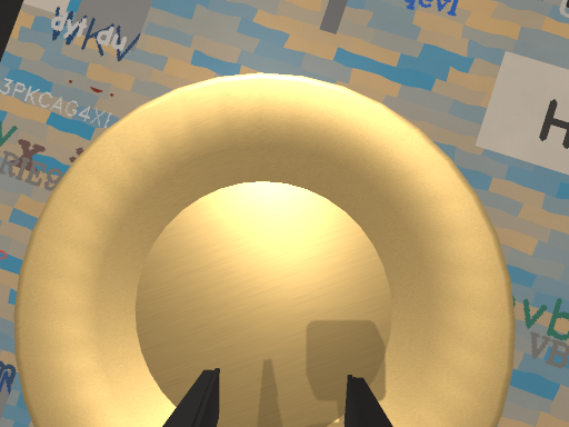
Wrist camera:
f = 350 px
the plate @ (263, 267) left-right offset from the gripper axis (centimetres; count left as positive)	1.2
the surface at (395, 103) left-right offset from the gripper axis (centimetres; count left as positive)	-5.7
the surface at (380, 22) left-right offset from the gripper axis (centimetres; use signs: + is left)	-5.0
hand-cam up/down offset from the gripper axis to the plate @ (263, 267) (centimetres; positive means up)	0.9
